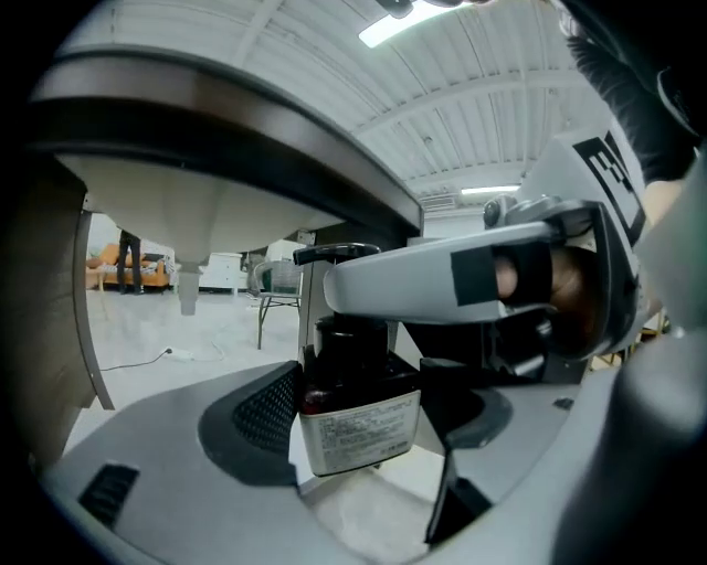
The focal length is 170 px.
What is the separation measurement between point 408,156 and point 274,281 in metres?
3.076

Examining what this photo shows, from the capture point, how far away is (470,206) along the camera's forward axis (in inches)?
137.84

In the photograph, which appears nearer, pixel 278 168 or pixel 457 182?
pixel 278 168

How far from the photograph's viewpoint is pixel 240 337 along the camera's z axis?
117.2 cm

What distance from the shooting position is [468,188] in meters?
2.736

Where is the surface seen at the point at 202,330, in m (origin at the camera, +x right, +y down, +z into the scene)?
(-1.322, 0.406, 1.110)

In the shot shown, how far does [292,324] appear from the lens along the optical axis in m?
1.711

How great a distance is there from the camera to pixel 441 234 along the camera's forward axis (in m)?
4.090

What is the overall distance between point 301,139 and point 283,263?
4.907 ft

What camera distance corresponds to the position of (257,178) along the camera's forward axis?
0.126 m

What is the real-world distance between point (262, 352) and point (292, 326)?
0.654 metres

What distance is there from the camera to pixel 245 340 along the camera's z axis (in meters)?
1.144

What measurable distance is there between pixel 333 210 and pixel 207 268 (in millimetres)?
3377

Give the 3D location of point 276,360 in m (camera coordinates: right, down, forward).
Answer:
(-0.510, 0.494, 0.957)

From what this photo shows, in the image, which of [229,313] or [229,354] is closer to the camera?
[229,354]

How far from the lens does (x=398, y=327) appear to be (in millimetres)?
343

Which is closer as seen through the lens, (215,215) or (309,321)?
(215,215)
